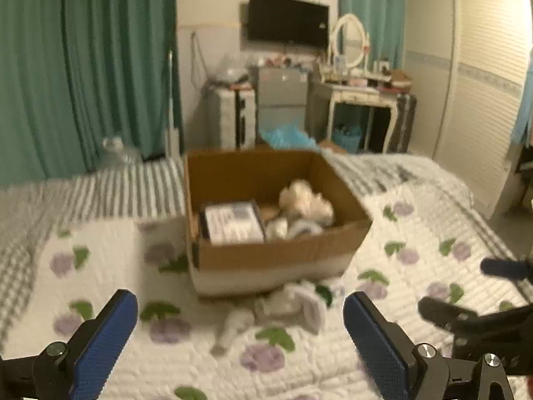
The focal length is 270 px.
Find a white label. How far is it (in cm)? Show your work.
Location: (234, 223)
Endpoints: (206, 225), (260, 221)
Size in the image = sqrt((260 - 206)^2 + (225 - 221)^2) = 54 px
Actual size: about 7.0 cm
Distance = focal length * actual size / size in the image = 270 * 7.0 / 54 = 35.0 cm
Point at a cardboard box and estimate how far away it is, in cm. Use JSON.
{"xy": [276, 249], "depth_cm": 27.1}
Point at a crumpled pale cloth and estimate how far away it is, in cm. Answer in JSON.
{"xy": [284, 308], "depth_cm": 30.6}
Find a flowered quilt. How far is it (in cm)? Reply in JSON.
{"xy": [197, 371], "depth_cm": 25.4}
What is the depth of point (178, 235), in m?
0.408
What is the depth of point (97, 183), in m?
0.535
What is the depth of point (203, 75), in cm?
191.1
